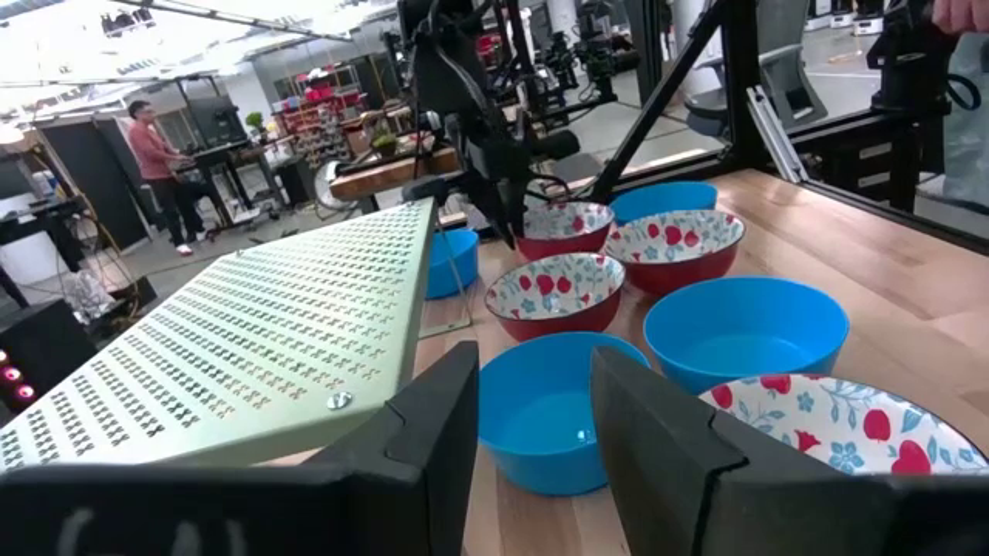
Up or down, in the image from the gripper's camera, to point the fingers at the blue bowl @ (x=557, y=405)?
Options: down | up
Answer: down
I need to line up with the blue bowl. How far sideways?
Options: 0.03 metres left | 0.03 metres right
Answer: 0.03 metres right
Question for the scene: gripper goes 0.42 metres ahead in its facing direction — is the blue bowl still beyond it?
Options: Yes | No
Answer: No
